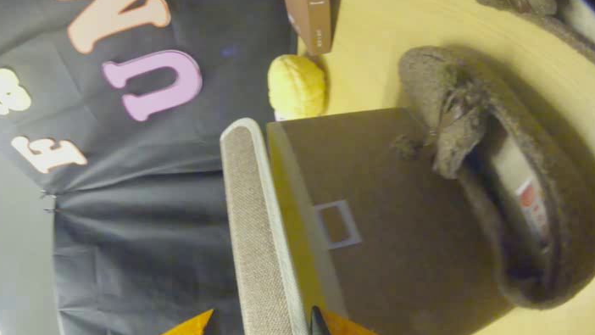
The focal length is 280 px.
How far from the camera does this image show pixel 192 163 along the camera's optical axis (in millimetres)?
1171

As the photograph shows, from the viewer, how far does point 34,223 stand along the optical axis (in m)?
0.939

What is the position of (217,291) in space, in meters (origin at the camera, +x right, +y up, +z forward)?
(-0.290, -0.518, 0.897)

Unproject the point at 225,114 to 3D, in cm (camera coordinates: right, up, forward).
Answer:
(-27.3, 23.9, 103.7)

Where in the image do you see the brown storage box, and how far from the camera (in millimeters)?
[396, 245], 187 millimeters

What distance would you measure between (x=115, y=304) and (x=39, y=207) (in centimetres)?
79.1

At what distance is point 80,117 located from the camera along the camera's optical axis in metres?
0.850

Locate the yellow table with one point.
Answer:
[396, 8]

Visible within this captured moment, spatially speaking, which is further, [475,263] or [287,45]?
[287,45]

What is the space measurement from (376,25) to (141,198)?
1.158 metres

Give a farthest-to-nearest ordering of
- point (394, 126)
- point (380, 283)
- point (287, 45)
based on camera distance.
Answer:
point (287, 45)
point (394, 126)
point (380, 283)

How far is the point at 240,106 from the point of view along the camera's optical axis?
1018 mm

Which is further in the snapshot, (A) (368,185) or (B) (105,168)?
(B) (105,168)

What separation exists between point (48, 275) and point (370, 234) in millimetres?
1477

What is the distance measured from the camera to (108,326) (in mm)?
730

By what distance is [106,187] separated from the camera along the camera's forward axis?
1.091 m

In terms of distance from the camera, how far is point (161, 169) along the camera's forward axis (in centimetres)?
114.9

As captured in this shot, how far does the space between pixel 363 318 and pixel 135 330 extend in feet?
3.497

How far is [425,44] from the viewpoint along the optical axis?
0.250 m
